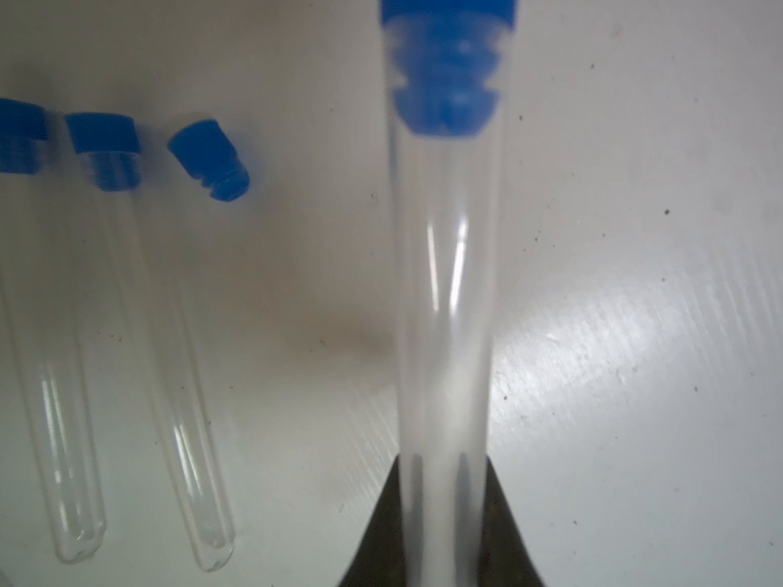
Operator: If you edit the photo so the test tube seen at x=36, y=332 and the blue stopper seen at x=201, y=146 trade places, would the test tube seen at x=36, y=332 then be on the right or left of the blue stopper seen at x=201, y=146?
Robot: right
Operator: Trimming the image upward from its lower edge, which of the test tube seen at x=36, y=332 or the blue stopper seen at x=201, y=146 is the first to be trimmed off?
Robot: the test tube
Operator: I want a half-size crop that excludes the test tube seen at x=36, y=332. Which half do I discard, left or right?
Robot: left
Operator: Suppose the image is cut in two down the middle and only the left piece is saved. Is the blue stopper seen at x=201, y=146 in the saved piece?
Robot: yes
